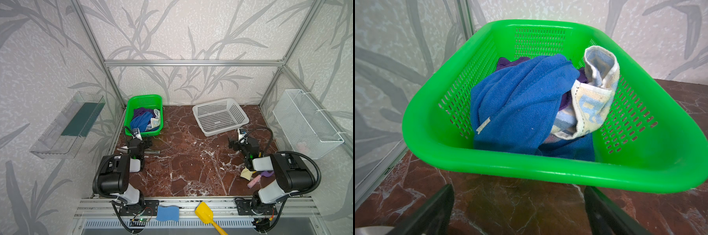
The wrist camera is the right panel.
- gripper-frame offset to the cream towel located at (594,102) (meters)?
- right 0.107 m, up 0.022 m, forward 0.110 m
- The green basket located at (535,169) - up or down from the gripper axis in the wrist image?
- up
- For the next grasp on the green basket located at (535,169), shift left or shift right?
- right
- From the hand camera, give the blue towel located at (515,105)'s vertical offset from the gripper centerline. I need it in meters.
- up 0.033 m
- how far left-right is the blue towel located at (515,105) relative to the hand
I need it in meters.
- left 0.003 m
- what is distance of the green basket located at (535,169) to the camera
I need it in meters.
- roughly 0.088 m
